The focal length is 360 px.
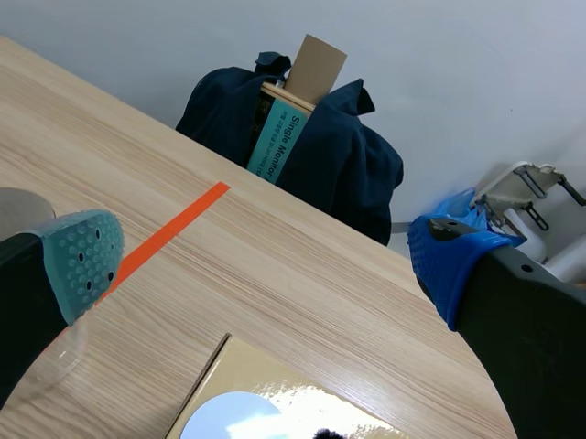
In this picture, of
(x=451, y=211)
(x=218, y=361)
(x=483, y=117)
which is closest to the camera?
(x=218, y=361)

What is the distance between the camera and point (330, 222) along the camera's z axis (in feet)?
1.936

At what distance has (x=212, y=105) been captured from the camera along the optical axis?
2.186 feet

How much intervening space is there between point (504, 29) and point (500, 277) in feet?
5.225

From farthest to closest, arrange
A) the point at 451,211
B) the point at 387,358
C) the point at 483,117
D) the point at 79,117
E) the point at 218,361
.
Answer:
the point at 451,211
the point at 483,117
the point at 79,117
the point at 387,358
the point at 218,361

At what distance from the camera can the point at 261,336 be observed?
394 mm

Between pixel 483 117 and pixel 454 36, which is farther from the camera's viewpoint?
pixel 483 117

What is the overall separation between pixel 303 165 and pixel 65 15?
71.9cm

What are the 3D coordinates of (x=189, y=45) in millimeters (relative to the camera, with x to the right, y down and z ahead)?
(-299, -475, 978)

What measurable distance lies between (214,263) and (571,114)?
7.161 feet

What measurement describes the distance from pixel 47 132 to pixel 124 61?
0.560 metres

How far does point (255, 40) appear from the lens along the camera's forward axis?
1.035 metres

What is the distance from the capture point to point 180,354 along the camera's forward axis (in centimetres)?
34.7

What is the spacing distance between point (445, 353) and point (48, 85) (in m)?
0.727

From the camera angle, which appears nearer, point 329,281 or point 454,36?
point 329,281

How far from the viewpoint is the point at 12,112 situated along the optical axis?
49.2 centimetres

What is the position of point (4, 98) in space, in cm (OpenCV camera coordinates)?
(-42.4, -17.2, 50.8)

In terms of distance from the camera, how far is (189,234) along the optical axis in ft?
1.504

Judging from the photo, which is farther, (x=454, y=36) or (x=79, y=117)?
(x=454, y=36)

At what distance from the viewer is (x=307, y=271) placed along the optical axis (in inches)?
19.41

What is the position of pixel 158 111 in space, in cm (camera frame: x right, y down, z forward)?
(-42.2, -32.2, 107.6)

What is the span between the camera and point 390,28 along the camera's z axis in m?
1.150

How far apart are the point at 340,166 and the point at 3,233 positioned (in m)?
0.489
